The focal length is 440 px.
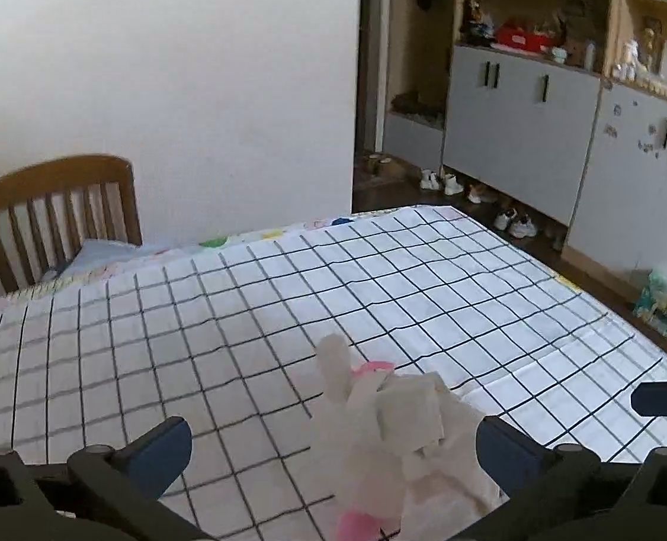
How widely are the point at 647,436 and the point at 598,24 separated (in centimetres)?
235.6

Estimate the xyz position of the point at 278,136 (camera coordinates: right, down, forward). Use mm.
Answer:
(-168, -416, 1323)

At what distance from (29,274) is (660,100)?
2.44 m

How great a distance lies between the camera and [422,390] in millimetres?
245

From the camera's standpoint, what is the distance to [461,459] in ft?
0.72

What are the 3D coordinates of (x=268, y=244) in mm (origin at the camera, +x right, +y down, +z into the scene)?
(-89, -36, 608)

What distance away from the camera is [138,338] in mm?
436

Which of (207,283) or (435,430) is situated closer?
(435,430)

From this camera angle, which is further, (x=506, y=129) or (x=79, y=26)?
(x=506, y=129)

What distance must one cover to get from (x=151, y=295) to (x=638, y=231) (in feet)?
6.78

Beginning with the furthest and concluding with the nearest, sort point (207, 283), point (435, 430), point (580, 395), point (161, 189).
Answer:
point (161, 189), point (207, 283), point (580, 395), point (435, 430)

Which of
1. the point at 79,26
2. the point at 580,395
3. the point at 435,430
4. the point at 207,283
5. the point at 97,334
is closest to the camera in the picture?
the point at 435,430

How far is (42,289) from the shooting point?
50.6 centimetres

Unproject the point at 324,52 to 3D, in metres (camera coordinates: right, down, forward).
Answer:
(-0.027, -0.676, 1.257)

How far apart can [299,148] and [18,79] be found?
0.88 m

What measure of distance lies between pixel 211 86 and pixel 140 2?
32.7cm

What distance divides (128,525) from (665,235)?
2190 mm

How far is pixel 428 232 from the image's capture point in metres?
0.65

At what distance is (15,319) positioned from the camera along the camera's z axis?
45.0cm

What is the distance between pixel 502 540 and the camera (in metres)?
0.06

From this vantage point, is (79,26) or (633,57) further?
(633,57)

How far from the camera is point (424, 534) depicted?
8.16 inches

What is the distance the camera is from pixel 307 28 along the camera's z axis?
3.910ft
